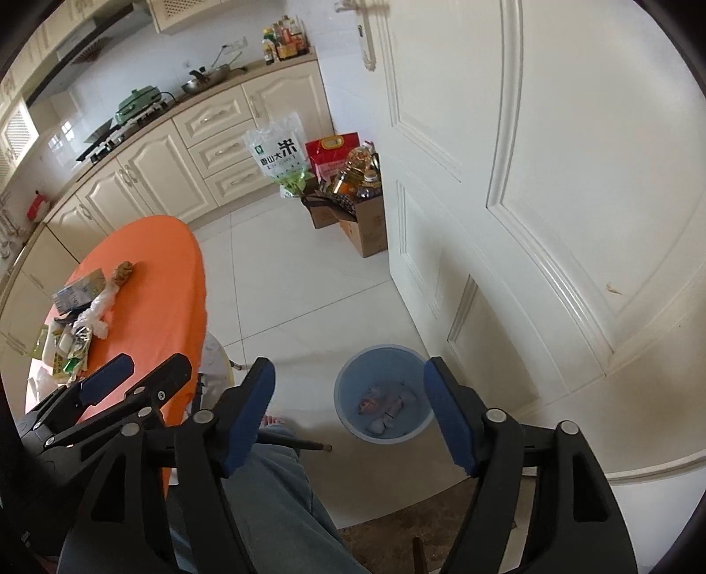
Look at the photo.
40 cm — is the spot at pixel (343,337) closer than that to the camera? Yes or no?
No.
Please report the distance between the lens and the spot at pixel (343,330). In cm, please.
100.8 cm.
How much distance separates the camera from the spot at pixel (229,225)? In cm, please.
151.2 cm.
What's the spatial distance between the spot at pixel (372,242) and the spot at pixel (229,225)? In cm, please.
93.3 cm.
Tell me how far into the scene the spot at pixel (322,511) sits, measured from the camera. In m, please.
0.336 m.
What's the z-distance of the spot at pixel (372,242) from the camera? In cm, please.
111.2 cm.
